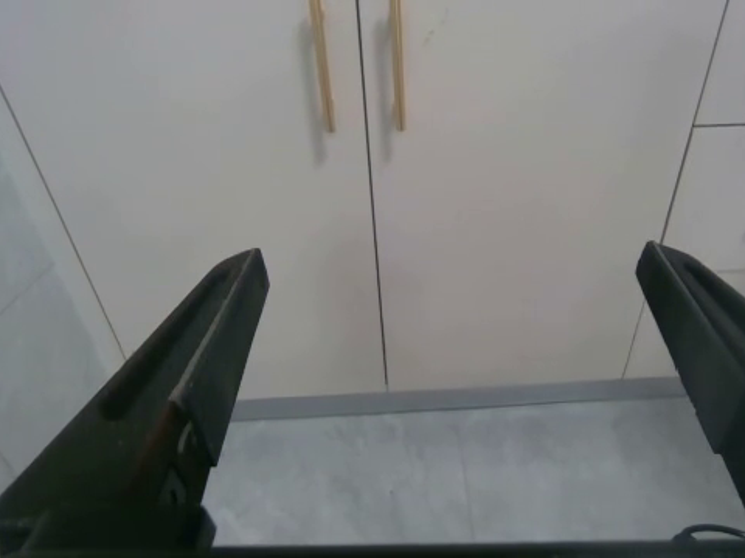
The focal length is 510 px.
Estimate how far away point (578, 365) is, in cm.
88.3
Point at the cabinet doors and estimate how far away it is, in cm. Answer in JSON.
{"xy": [357, 186], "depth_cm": 64.5}
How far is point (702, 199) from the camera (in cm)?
70.3
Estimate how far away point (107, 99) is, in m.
0.557
